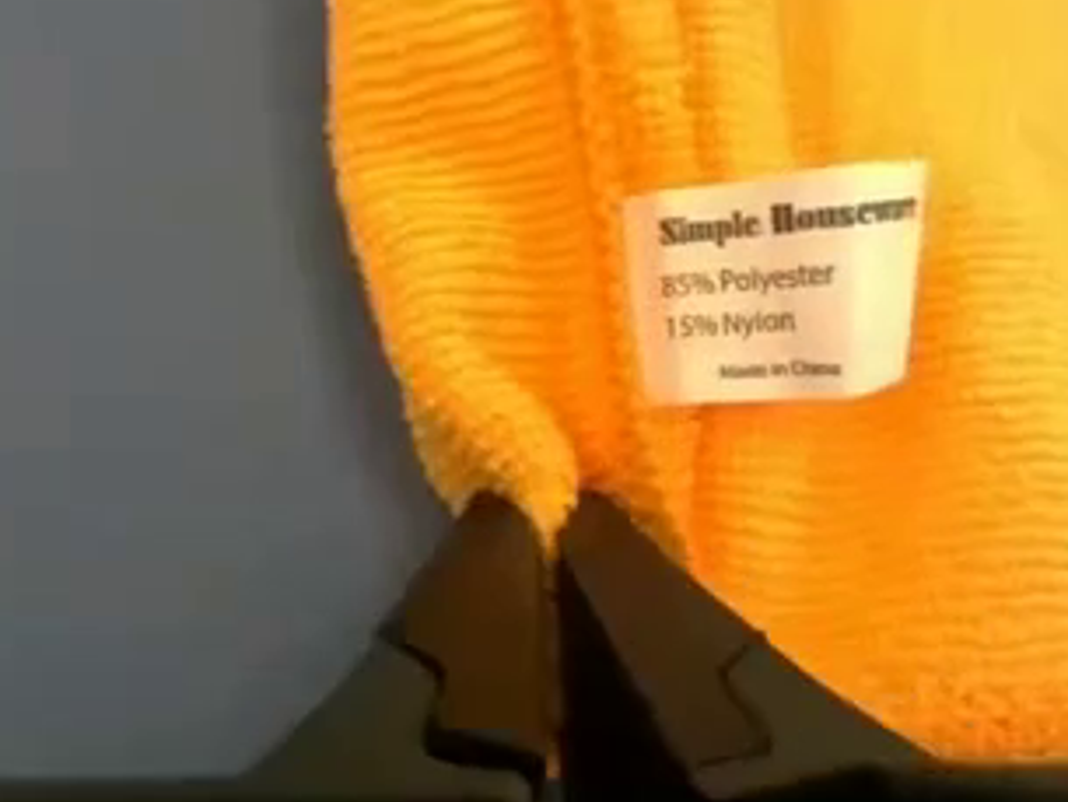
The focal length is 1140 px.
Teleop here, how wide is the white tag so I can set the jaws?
approximately 2.6 centimetres
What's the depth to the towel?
approximately 11.8 centimetres
